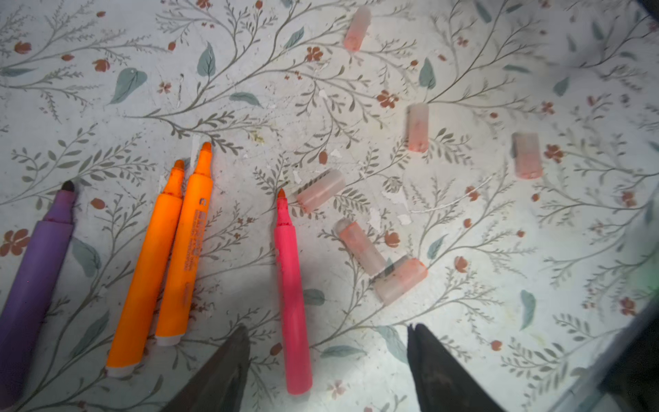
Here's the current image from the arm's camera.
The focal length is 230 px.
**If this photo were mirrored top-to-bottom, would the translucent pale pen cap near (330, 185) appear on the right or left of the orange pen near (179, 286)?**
Right

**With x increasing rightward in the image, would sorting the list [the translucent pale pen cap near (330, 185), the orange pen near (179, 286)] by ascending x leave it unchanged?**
No

